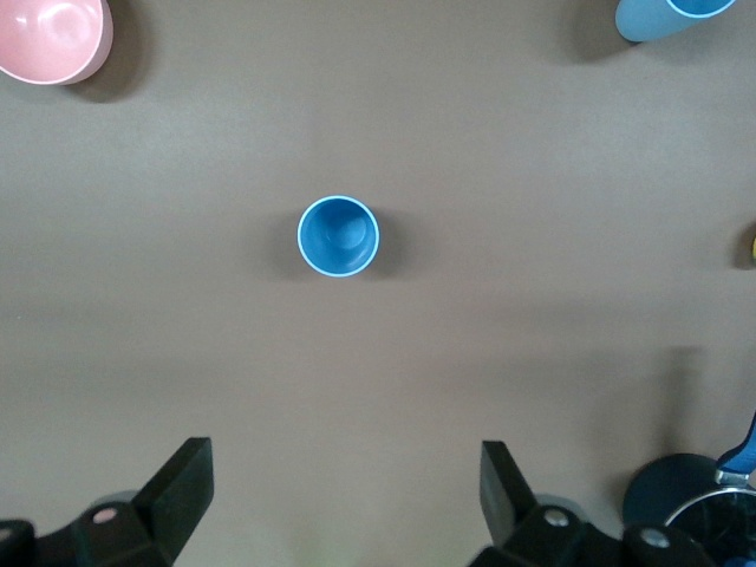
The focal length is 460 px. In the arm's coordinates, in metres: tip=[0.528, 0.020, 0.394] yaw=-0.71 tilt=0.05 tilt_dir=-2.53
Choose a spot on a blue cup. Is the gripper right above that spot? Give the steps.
Blue cup: pixel (337, 235)
Where the gripper would land: (372, 281)
Error right in the image ≈ -0.041 m
Error up in the image ≈ 0.056 m
Image right, in the arm's axes = (cos(yaw), sin(yaw)) = (cos(-0.71), sin(-0.71)) = (0.758, -0.652)
Image up, in the arm's axes = (-sin(yaw), cos(yaw)) = (0.652, 0.758)
Move = error right · image right + error up · image up = -0.041 · (0.758, -0.652) + 0.056 · (0.652, 0.758) = (0.005, 0.069) m
Target = tip + move = (0.528, 0.020) + (0.005, 0.069) = (0.533, 0.089) m
Distance to move = √(0.005² + 0.069²) = 0.069 m
Lined up (within 0.02 m)? 0.069 ≥ 0.02, so no
